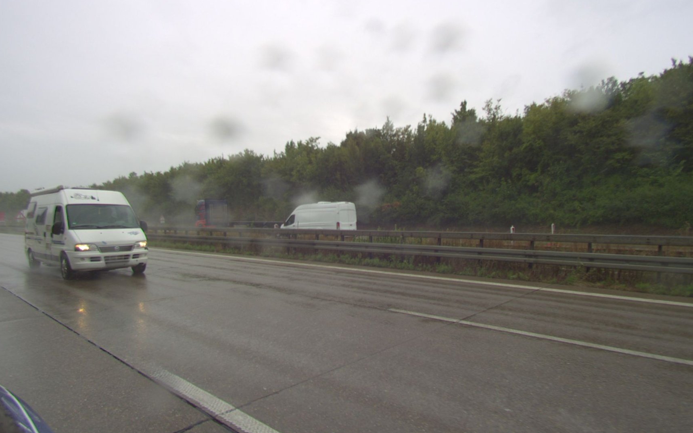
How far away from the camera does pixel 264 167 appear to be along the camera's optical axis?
65673mm

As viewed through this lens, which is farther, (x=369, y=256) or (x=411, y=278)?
(x=369, y=256)

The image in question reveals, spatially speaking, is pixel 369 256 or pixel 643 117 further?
pixel 643 117

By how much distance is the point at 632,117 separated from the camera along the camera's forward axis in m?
32.8

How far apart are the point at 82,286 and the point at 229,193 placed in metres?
63.0

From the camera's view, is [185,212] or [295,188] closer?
[295,188]

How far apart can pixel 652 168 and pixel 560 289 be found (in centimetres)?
2917

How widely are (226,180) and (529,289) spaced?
223 ft

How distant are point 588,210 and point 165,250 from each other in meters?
30.4

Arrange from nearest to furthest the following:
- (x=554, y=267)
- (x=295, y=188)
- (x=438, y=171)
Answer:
(x=554, y=267) < (x=438, y=171) < (x=295, y=188)

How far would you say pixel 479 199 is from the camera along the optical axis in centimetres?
3849

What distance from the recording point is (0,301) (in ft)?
25.8

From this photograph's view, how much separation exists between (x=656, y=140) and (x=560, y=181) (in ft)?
24.3

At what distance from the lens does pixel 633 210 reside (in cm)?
2891

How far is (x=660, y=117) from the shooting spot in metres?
32.3

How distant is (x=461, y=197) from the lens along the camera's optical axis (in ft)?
133

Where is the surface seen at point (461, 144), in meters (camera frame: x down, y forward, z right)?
(-7.33, 42.16, 12.02)

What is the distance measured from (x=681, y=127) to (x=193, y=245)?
3679 centimetres

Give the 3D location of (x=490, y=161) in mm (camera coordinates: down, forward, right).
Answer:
(-5071, 37947, 13541)

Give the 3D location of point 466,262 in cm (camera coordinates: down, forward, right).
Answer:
(134, 1220, 363)

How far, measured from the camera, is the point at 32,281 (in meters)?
10.7

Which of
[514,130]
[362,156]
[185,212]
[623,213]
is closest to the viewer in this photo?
[623,213]

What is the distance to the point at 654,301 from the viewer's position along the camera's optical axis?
7425mm
